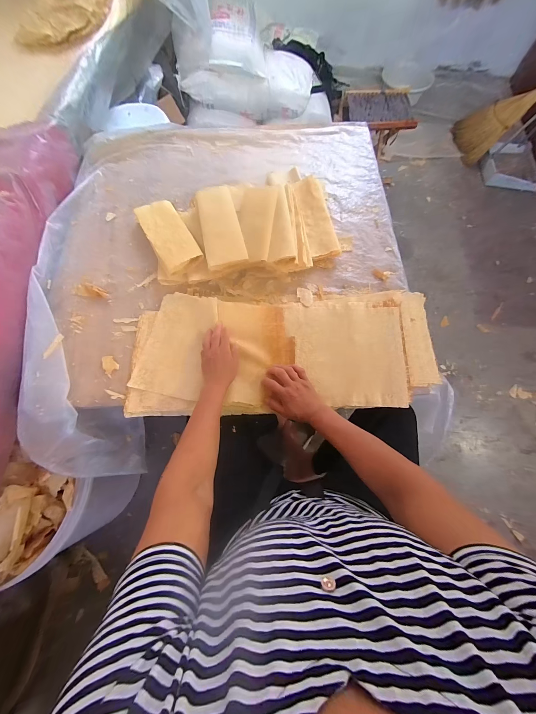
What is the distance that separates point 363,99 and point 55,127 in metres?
1.368

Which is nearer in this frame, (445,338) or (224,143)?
(224,143)

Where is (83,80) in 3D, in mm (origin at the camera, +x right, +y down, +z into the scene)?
(-594, -889, 821)

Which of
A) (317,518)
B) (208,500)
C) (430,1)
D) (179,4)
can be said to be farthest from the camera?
(430,1)

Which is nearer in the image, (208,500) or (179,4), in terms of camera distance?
(208,500)

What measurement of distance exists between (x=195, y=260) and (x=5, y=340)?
0.489m

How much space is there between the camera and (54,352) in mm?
636

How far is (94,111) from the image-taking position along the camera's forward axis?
2.957 ft

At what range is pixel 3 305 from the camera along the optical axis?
0.617 m

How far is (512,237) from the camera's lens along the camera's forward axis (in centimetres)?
144.8

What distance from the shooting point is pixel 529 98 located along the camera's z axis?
1.330m

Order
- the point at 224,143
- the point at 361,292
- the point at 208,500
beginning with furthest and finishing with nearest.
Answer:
the point at 224,143 → the point at 361,292 → the point at 208,500

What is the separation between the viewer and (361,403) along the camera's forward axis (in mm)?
601

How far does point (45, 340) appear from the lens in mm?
637

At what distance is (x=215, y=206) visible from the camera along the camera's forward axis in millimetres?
725

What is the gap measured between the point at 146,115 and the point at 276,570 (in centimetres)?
154.1

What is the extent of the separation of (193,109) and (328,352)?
164.6cm

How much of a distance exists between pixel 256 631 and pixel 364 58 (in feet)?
9.458

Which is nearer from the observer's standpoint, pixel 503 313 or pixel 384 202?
pixel 384 202

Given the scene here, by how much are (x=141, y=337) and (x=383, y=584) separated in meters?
0.667

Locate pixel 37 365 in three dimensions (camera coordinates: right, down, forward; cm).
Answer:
(-56.4, 2.2, 62.4)

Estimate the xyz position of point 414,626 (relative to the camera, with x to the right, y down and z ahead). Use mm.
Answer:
(106, 195, 184)

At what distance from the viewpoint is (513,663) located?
0.161 m
